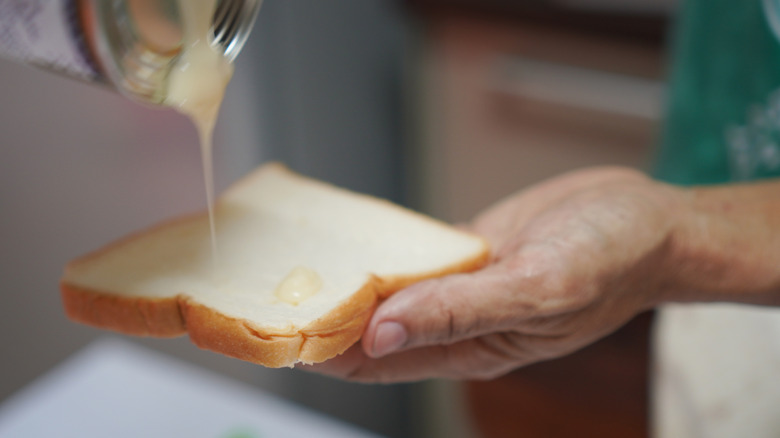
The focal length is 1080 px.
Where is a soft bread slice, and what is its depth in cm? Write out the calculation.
Position in the image: (262, 263)
Opposite edges: (64, 296), (484, 242)
Size in the image = √((484 - 64)² + (296 - 242)²) = 423 px
Real size ≈ 14.0 cm
Distance = focal length × real size / size in the image = 1080 × 14.0 / 423 = 35.7 cm
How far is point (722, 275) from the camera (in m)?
0.36
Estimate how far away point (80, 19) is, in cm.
27.7
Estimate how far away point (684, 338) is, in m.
0.43
